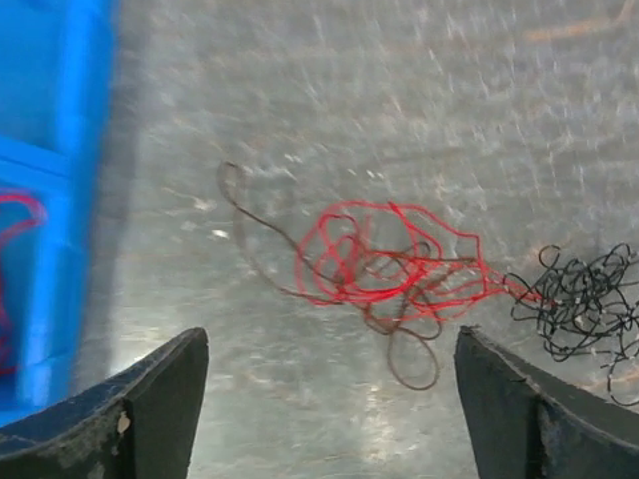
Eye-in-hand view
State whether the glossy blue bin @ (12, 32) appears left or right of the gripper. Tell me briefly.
To center on the glossy blue bin @ (12, 32), the arm must translate left.
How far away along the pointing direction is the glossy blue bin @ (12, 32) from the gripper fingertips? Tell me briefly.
To be level with the glossy blue bin @ (12, 32), the gripper must still advance 0.301 m.
